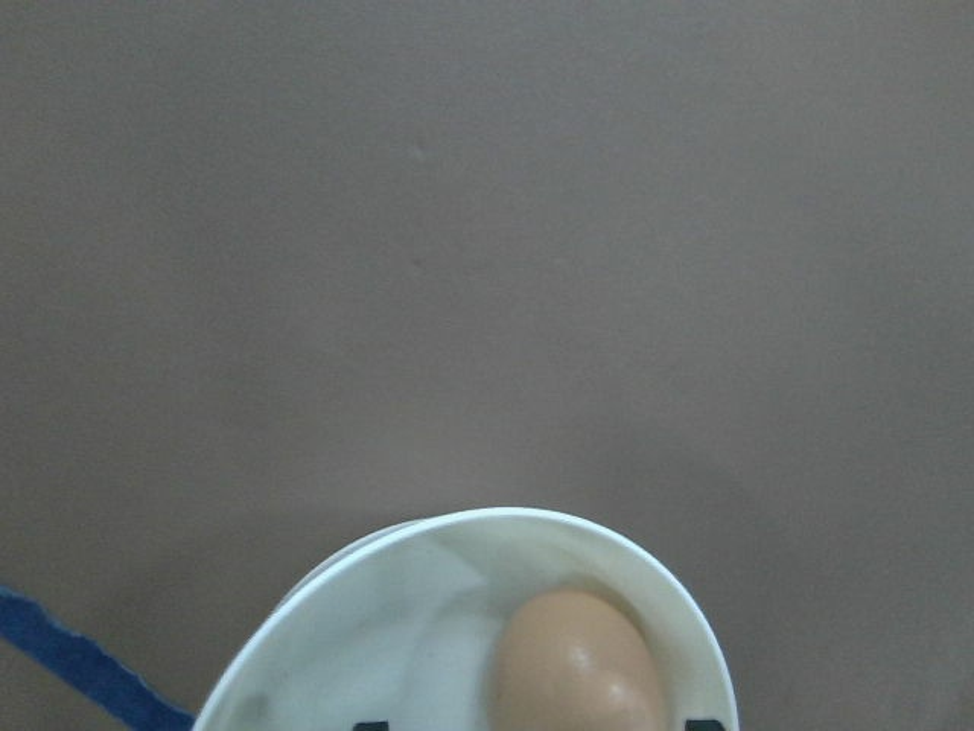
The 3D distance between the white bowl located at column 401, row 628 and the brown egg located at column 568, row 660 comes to 2 in.
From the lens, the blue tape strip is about 6 in away.
